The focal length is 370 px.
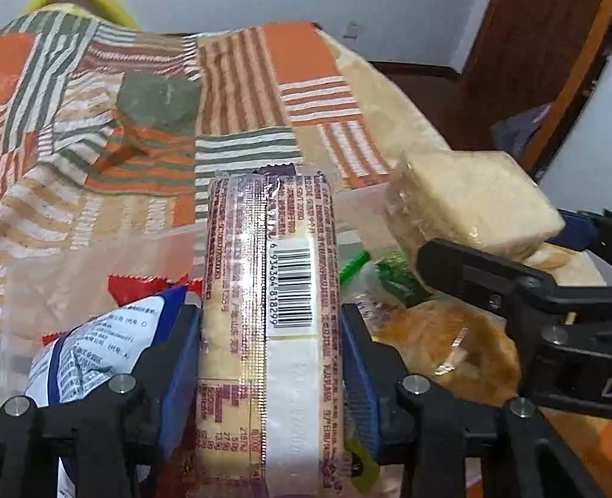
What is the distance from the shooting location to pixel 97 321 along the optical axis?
0.116m

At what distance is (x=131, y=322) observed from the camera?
12.1cm

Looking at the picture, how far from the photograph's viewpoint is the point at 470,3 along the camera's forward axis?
166.0 centimetres

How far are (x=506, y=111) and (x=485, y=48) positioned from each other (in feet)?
1.294

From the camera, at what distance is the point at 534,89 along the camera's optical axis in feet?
5.029

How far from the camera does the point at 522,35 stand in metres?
1.479

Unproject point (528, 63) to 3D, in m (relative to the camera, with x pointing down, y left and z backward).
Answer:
(-0.947, -1.215, -1.515)

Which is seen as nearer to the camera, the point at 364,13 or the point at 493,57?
the point at 364,13

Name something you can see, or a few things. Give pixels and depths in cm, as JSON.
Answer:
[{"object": "cracker pack", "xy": [272, 331], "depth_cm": 10.5}]

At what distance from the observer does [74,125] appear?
1.065 ft

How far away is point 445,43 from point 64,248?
2289mm

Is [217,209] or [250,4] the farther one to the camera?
[250,4]

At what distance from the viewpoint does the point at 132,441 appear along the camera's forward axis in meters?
0.063

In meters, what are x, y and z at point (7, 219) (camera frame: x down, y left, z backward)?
(-0.019, 0.243, -0.227)

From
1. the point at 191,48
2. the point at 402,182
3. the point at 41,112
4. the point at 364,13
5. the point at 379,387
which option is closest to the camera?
the point at 379,387

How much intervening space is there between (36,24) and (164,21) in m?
0.880

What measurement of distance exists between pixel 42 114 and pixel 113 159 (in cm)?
13.1

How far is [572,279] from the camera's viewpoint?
10.82 inches
